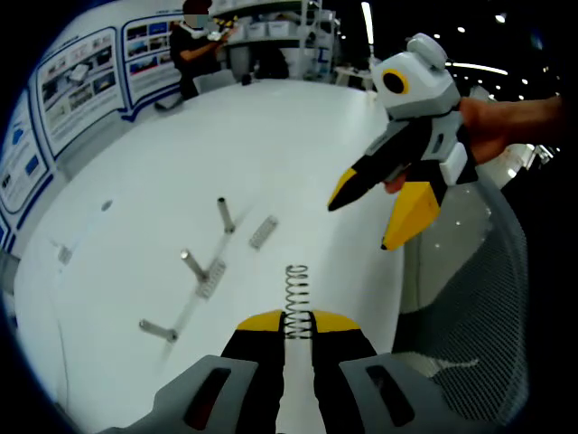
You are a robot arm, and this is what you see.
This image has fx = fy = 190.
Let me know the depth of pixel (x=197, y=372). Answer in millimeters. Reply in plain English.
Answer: The depth of pixel (x=197, y=372) is 45 mm.
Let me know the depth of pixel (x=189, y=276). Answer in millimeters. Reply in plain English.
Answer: The depth of pixel (x=189, y=276) is 215 mm.
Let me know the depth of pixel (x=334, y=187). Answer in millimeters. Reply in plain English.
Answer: The depth of pixel (x=334, y=187) is 337 mm.
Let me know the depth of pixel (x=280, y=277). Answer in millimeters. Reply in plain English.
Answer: The depth of pixel (x=280, y=277) is 223 mm.
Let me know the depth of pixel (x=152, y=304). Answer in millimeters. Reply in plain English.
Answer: The depth of pixel (x=152, y=304) is 181 mm.
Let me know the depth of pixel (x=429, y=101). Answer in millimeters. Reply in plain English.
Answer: The depth of pixel (x=429, y=101) is 104 mm.
